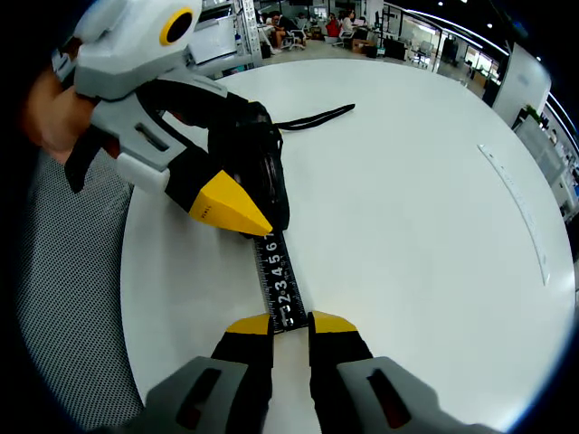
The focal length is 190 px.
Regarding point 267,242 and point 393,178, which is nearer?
point 267,242

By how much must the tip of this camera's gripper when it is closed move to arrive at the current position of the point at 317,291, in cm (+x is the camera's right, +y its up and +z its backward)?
(1.5, 1.2, -0.7)

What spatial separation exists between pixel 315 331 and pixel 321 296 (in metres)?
0.050

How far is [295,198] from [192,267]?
0.366 feet

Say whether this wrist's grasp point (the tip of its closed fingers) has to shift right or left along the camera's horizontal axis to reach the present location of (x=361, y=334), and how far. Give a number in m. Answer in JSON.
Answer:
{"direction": "right", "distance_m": 0.046}

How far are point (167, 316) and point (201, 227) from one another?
9.0 centimetres

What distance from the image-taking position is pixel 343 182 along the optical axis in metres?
0.176

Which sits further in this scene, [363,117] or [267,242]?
[363,117]

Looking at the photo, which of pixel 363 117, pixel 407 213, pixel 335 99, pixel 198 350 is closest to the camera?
pixel 198 350

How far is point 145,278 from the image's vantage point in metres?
0.145

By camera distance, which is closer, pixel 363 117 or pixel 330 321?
pixel 330 321

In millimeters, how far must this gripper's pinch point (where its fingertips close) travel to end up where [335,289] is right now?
31

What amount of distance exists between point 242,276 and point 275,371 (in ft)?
0.258

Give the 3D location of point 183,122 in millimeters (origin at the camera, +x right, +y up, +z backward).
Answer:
(-103, 95, -141)

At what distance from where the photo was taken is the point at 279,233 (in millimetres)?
142

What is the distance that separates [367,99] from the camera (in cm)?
26.0

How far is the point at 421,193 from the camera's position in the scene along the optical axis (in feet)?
0.541

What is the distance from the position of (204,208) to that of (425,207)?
191 mm

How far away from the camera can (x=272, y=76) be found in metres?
0.335

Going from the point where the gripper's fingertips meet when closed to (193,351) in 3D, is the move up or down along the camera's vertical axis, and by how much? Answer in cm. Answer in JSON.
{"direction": "down", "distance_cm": 4.2}

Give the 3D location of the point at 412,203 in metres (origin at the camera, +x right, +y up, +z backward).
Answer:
(0.117, 0.019, -0.160)

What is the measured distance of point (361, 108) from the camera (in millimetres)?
244

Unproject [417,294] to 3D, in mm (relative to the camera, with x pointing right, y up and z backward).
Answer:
(101, -57, -122)

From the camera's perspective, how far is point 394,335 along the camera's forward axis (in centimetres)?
11.0

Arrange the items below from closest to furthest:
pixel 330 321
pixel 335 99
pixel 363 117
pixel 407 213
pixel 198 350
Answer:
pixel 330 321 → pixel 198 350 → pixel 407 213 → pixel 363 117 → pixel 335 99

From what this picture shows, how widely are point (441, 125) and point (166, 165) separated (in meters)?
0.387

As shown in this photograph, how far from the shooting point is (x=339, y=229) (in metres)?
0.154
